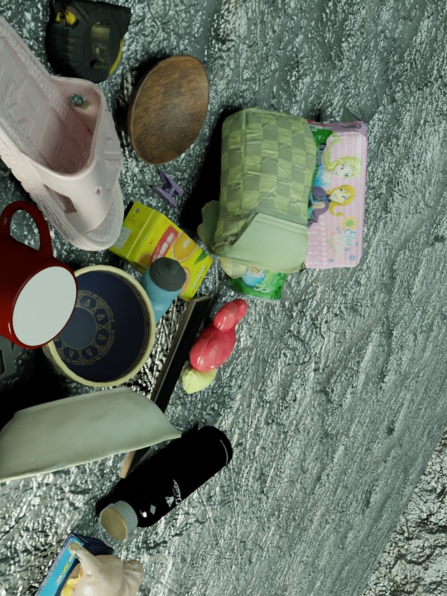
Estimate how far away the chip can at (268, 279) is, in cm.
92.6
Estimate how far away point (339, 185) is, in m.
1.002
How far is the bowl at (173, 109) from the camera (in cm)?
71.8
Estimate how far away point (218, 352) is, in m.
0.926
